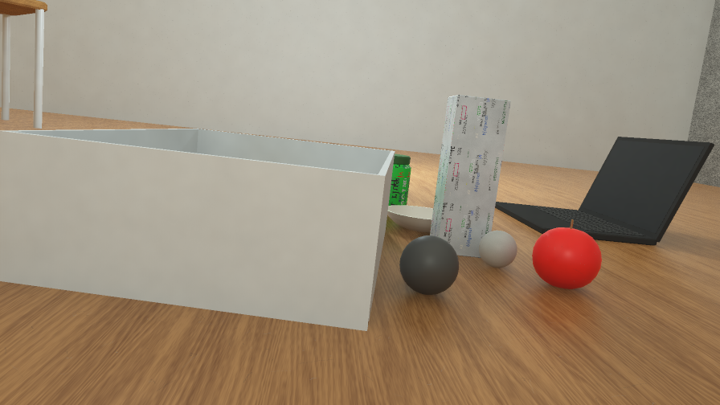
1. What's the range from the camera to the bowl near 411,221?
The bowl near 411,221 sits about 0.80 meters away.
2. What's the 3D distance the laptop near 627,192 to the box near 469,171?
Approximately 0.56 meters.
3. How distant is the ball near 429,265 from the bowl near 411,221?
I get 0.31 meters.
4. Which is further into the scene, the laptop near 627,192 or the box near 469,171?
The laptop, by depth.
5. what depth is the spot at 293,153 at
The spot at 293,153 sits about 0.80 meters away.
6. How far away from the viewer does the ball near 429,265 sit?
Estimated at 0.49 meters.
